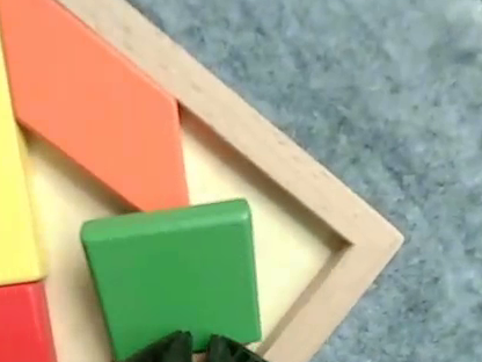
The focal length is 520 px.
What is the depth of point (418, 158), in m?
0.133
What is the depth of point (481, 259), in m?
0.137
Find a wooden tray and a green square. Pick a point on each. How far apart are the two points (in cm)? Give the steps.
Wooden tray: at (322, 243), depth ≈ 13.1 cm
Green square: at (173, 269), depth ≈ 11.2 cm
Difference across the image ≈ 3.6 cm
Depth difference = 13.1 - 11.2 = 1.9 cm
Straight-line distance = √(difference across the image² + depth difference²) = √(3.6² + 1.9²) = 4.1 cm
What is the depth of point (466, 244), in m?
0.137
